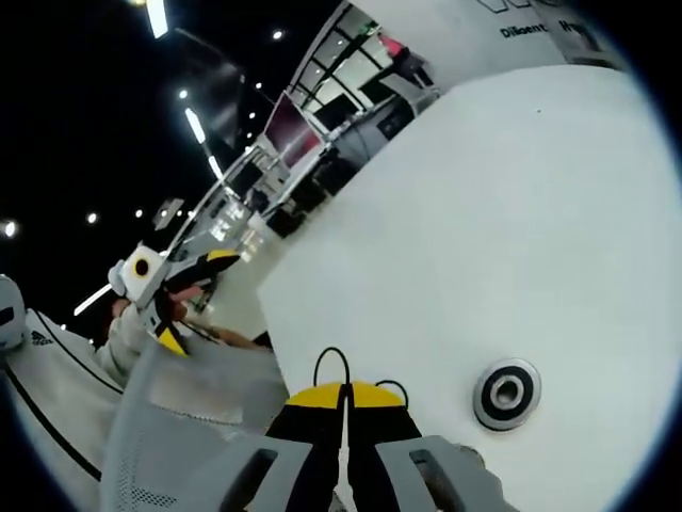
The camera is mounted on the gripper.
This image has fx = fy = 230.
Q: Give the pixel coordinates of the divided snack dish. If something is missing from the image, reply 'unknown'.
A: unknown
Q: Which would the camera see as farther away: the spot at column 425, row 341 or the spot at column 498, row 409?
A: spot at column 425, row 341
Q: Do you have the wheel in sight?
A: yes
